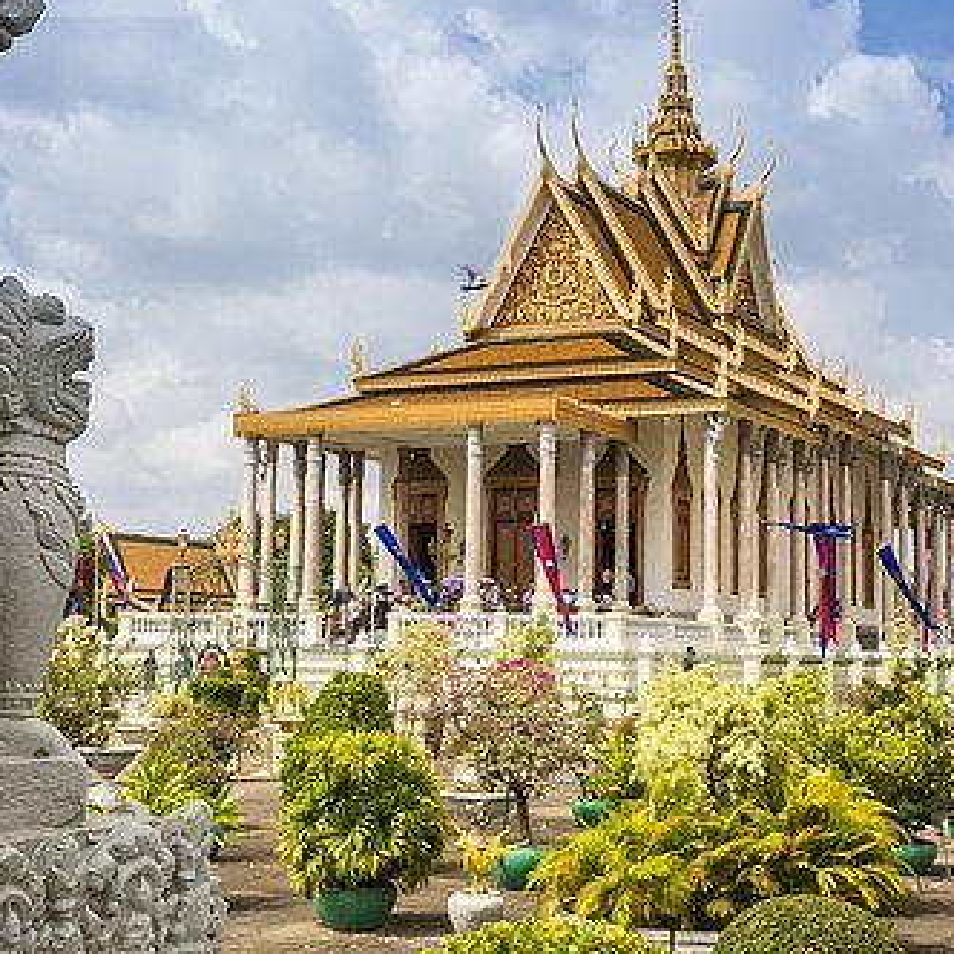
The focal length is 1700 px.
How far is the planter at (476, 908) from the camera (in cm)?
927.3
